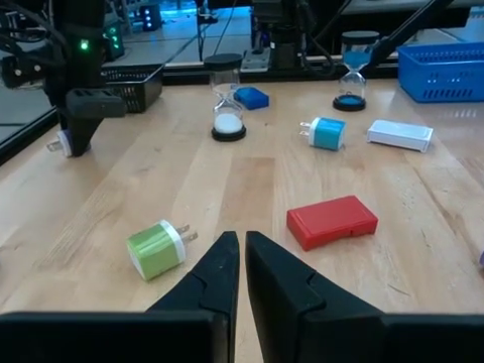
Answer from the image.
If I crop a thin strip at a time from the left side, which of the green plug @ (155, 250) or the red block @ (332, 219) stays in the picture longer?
The red block.
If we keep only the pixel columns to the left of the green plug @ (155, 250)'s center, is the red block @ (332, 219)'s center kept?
No.
